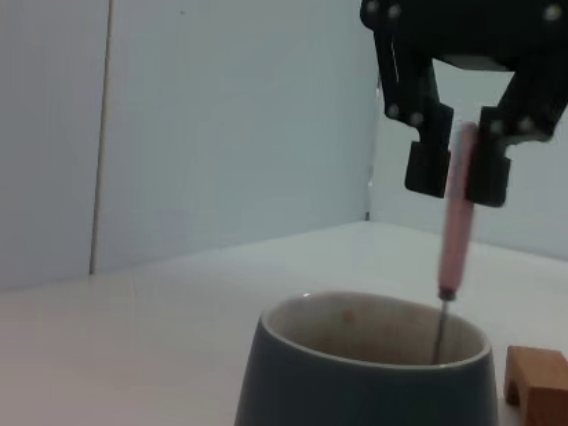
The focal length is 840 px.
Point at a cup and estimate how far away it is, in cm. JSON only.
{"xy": [363, 390], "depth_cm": 26.1}
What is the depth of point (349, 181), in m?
0.946
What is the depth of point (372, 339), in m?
0.330
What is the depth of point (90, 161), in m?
0.643
